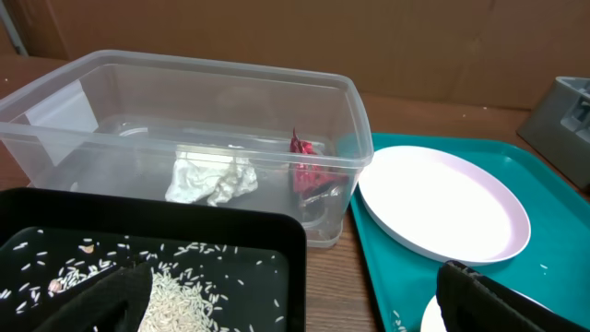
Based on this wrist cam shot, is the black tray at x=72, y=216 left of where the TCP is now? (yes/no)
yes
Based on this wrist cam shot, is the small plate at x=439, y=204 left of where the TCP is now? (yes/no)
no
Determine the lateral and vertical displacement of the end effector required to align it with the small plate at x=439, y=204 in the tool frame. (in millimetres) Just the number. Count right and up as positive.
(169, -123)
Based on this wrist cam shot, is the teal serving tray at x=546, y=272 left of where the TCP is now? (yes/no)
no
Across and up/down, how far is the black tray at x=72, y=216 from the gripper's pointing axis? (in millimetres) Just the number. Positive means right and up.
(-201, -85)
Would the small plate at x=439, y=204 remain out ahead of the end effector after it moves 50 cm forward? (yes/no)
no
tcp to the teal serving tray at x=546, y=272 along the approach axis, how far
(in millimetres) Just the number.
149
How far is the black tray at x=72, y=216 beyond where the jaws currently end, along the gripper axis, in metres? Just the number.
0.149
